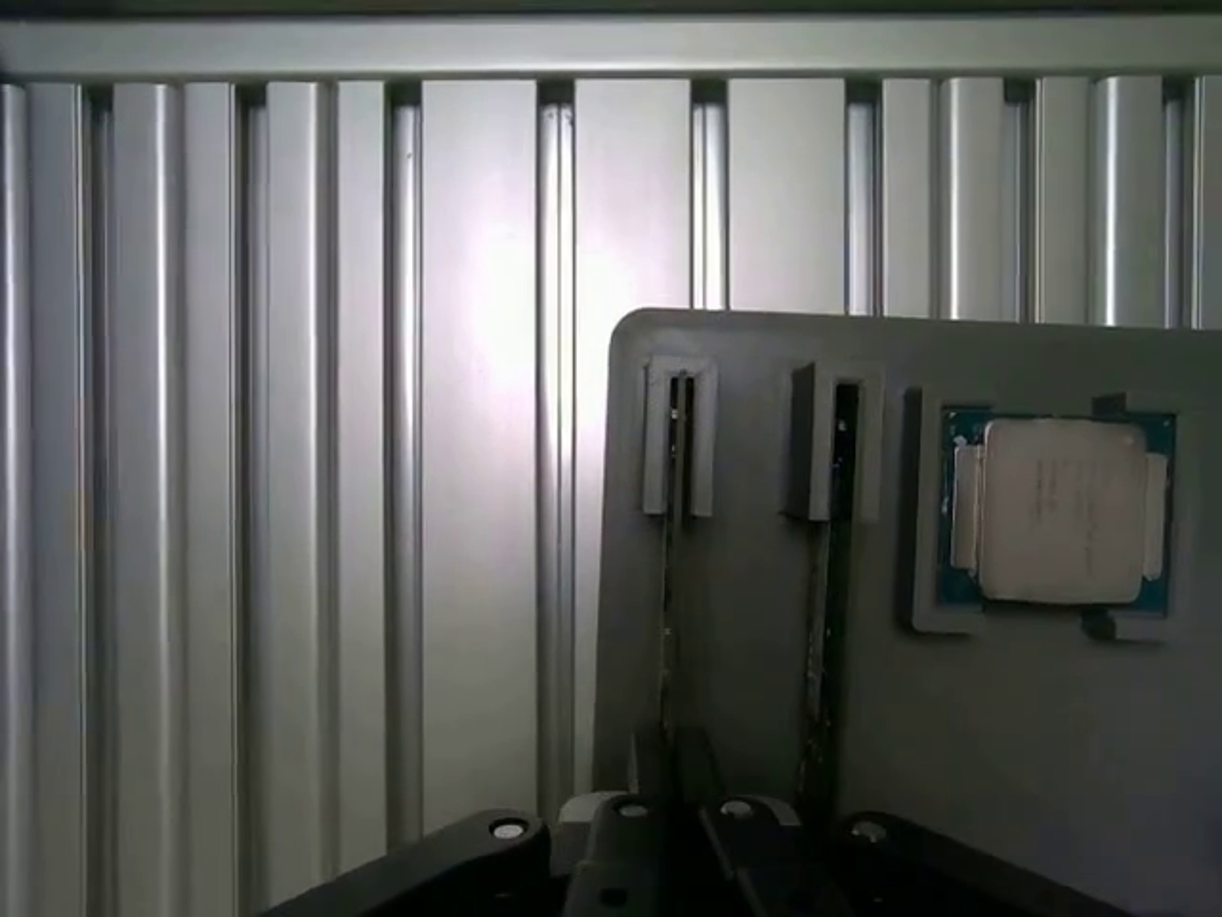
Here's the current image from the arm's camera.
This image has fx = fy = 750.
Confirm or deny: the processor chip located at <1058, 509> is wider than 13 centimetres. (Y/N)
N
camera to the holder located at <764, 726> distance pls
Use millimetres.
185
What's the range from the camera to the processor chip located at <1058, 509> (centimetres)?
17.1
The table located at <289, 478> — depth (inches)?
7.7
